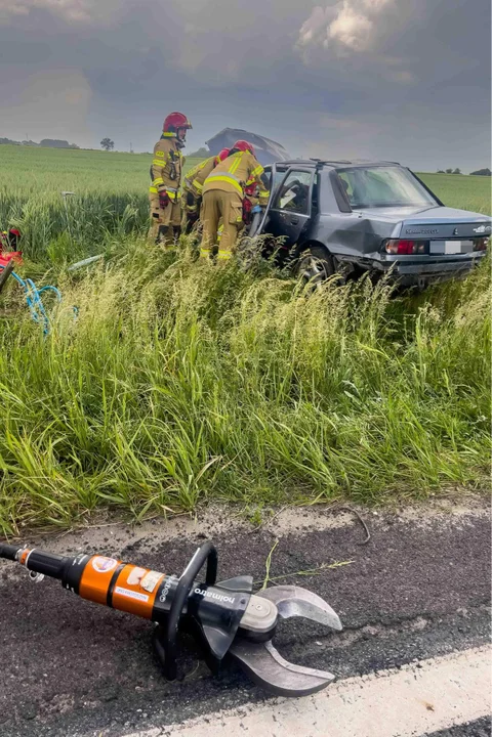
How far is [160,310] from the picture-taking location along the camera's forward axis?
452 cm

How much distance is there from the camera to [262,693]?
5.27ft

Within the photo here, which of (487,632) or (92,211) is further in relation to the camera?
(92,211)

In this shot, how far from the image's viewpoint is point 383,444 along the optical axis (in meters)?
2.89

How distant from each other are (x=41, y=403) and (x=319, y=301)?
220 centimetres

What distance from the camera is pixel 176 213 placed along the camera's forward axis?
270 inches

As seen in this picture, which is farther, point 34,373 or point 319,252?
point 319,252

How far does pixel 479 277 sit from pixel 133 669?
18.3 ft

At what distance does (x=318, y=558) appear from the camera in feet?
7.21

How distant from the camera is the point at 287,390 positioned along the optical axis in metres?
3.33

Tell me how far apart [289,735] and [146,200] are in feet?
22.4

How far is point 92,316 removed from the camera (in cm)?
346

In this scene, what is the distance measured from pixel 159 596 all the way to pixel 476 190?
1350 cm

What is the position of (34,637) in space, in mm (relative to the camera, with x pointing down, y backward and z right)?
(935, -1744, -736)

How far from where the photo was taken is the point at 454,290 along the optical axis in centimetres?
547

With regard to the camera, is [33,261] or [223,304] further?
[33,261]

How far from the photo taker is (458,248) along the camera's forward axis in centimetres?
472

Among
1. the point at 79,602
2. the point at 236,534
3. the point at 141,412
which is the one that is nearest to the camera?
the point at 79,602

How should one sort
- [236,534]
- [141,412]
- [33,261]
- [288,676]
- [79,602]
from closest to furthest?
1. [288,676]
2. [79,602]
3. [236,534]
4. [141,412]
5. [33,261]

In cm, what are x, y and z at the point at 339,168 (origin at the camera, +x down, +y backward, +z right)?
(-221, -553, 103)

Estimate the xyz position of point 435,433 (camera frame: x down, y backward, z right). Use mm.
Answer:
(407, -3141, 1184)

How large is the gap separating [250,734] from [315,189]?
16.9 ft

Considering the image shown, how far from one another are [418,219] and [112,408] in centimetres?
325
